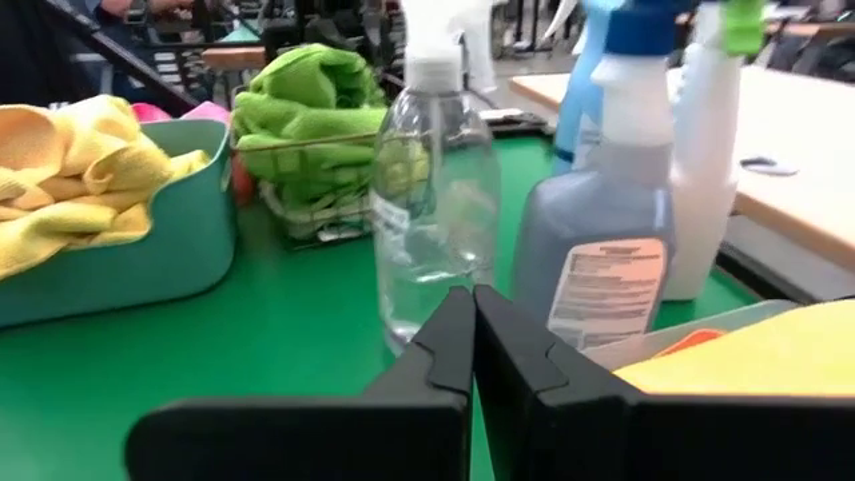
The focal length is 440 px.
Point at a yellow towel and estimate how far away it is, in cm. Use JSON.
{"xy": [84, 169], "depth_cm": 34.0}
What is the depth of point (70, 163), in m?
0.336
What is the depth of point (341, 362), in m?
0.329
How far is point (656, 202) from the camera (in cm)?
25.3
